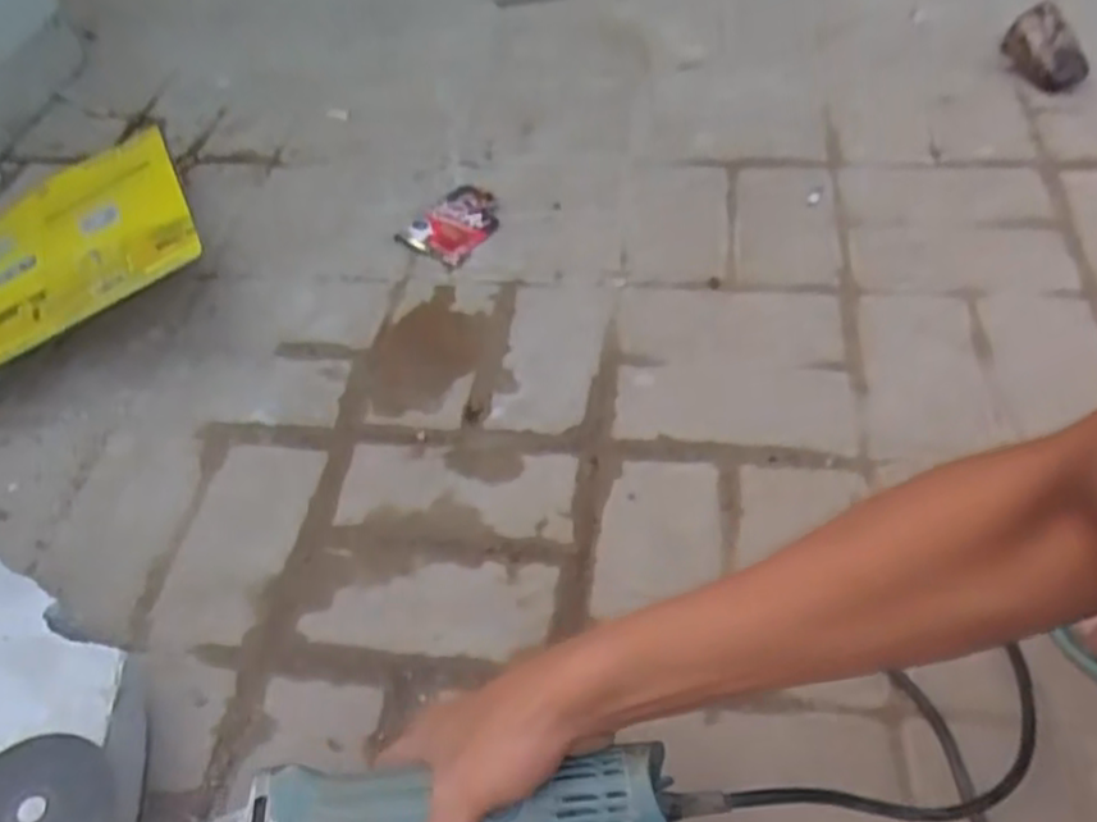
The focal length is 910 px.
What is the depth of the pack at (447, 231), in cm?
96.0
